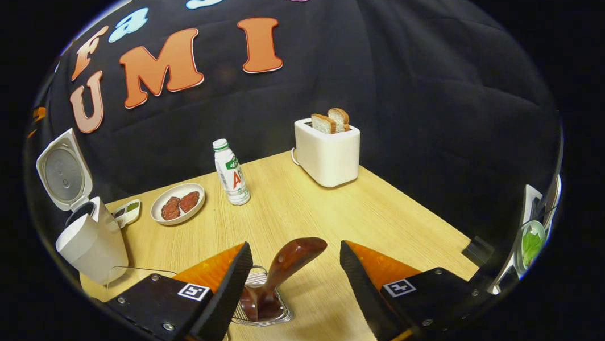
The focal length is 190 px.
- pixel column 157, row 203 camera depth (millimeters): 448
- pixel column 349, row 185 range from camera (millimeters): 475
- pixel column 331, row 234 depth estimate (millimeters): 338
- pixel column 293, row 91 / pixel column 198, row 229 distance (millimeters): 659
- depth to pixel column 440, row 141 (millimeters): 593
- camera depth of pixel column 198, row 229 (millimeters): 373
